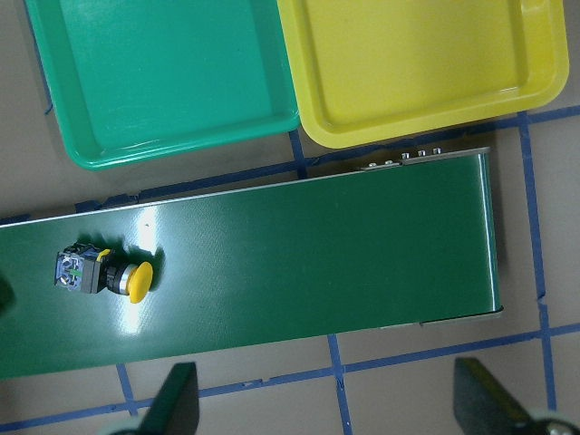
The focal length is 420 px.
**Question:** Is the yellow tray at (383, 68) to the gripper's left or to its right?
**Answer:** Right

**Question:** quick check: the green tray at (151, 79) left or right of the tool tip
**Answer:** Left

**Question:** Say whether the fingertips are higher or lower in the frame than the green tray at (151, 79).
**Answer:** Lower

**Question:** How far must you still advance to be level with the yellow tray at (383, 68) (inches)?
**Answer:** Roughly 12 in

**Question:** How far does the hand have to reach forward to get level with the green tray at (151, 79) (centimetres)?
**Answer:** Roughly 30 cm

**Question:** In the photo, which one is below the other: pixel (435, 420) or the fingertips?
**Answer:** Pixel (435, 420)

